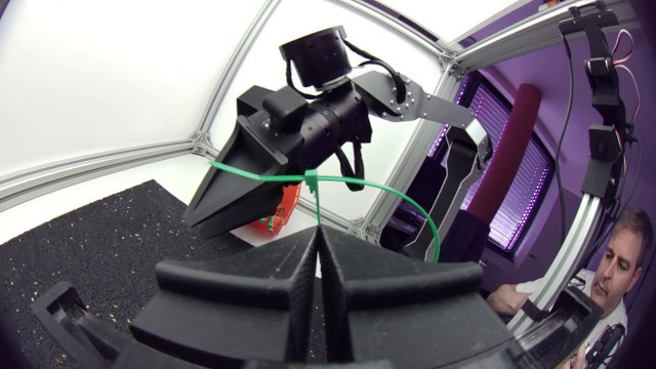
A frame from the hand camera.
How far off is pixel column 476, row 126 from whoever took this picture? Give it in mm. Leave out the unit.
325

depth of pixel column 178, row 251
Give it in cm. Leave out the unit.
32

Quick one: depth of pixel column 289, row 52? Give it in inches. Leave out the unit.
8

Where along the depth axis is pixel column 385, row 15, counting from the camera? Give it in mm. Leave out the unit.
692

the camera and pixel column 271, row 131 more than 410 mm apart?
no

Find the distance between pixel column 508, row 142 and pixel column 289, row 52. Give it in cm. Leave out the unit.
263

